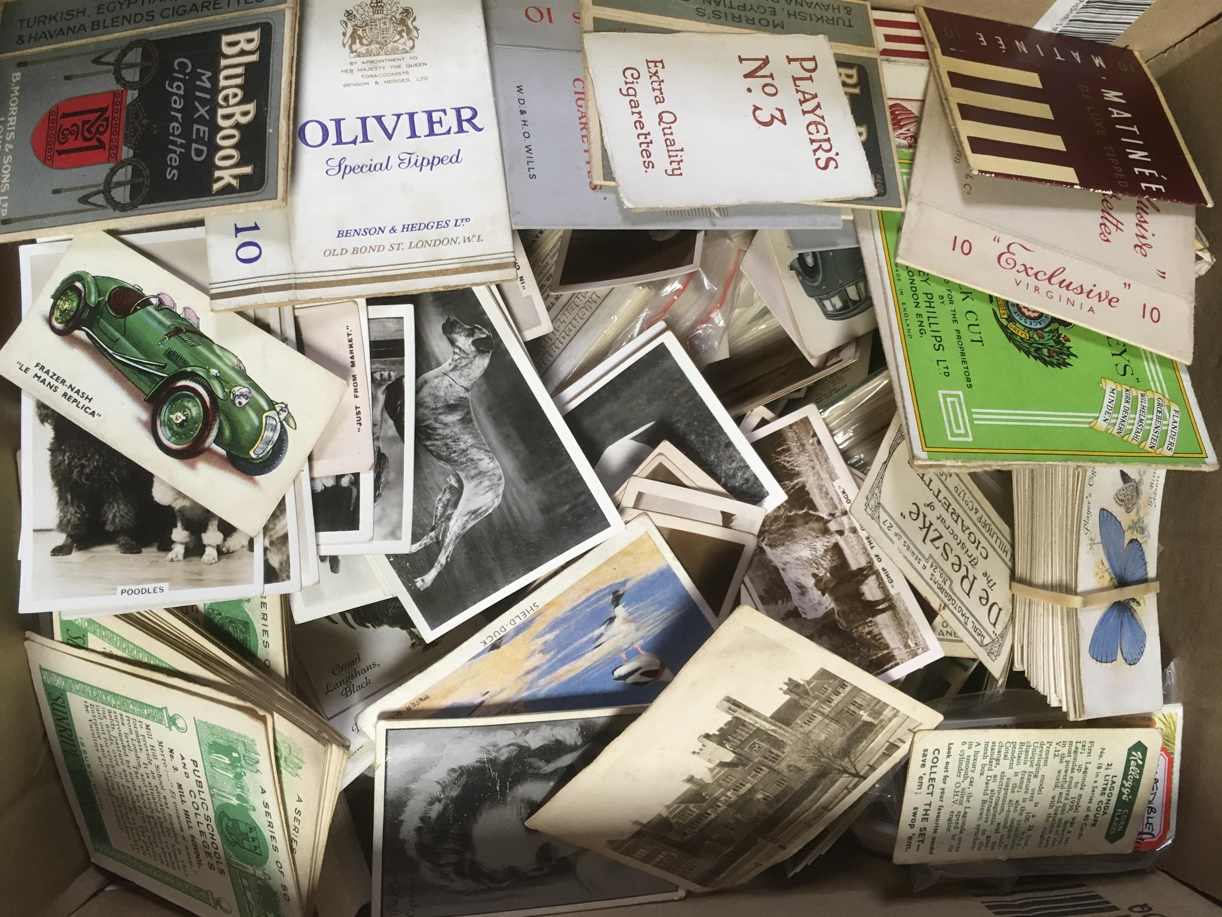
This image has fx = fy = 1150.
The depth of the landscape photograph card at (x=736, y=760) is 28.9 centimetres.
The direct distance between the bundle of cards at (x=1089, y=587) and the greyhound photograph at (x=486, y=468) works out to 15.7 centimetres.
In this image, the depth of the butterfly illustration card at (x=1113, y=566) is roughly 29.8 centimetres.
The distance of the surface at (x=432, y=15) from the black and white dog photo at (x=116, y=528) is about 14.1 centimetres.
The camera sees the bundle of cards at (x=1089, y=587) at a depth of 29.4 centimetres.
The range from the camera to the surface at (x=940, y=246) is 26.3 centimetres.
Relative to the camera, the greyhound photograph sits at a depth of 29.2 centimetres.
